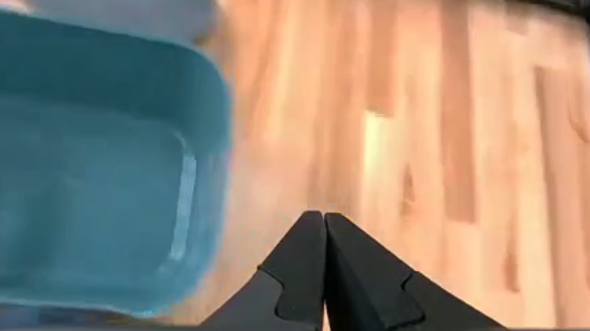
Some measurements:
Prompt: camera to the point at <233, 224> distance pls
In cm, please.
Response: It's roughly 40.4cm from the lens.

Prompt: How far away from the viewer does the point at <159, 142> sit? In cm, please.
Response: Roughly 40.2cm from the viewpoint.

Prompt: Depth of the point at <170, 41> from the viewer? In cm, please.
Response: It's 31.6cm away.

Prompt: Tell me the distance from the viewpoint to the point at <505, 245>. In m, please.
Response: That's 0.473m.

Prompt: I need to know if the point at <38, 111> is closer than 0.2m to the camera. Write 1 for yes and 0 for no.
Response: 0

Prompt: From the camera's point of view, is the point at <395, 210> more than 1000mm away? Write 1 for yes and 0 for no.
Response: 0

